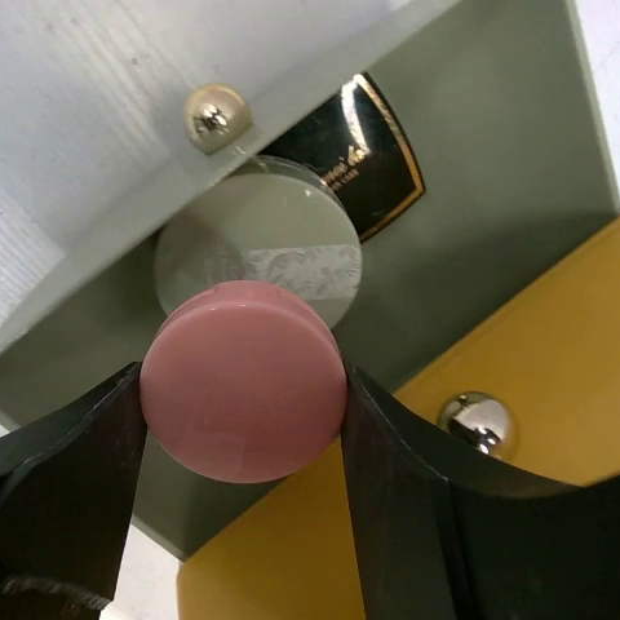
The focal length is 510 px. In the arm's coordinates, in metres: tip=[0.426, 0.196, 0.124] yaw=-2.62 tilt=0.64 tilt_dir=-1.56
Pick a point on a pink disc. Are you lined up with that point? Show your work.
Pink disc: pixel (244, 377)
Where the gripper would land, going straight down: (245, 373)
Gap right in the picture ~ -0.007 m
Gap up in the picture ~ 0.008 m
Picture right, in the arm's axes = (cos(yaw), sin(yaw)) = (cos(-2.62), sin(-2.62)) = (-0.867, -0.498)
Picture up, in the arm's axes = (-sin(yaw), cos(yaw)) = (0.498, -0.867)
Move = gap right * picture right + gap up * picture up = -0.007 * (-0.867, -0.498) + 0.008 * (0.498, -0.867) = (0.010, -0.003) m
Target = tip + move = (0.426, 0.196) + (0.010, -0.003) = (0.436, 0.193) m
Length of the move = sqrt(0.010**2 + (-0.003)**2) = 0.010 m
Lined up (within 0.02 m)? 0.010 < 0.02, so yes
